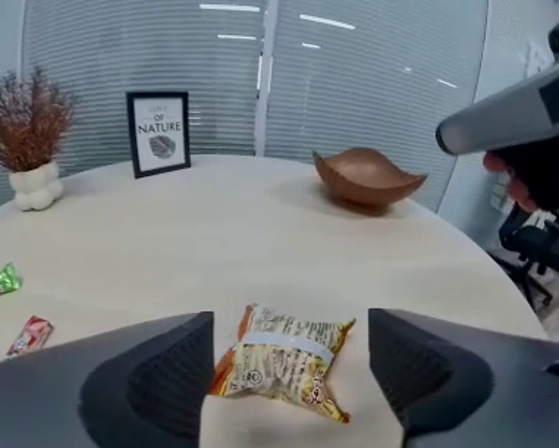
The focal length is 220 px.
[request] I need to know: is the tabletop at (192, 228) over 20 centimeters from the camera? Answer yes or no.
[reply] Yes.
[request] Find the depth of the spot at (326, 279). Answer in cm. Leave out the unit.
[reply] 24.8
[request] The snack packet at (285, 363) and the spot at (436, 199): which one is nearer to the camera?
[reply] snack packet at (285, 363)
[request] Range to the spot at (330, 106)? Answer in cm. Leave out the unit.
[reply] 79.5
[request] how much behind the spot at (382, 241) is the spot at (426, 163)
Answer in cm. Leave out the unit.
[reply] 66.2
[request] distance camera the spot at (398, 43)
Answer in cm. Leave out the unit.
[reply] 67.0
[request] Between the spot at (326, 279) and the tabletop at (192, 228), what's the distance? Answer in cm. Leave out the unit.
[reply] 20.5
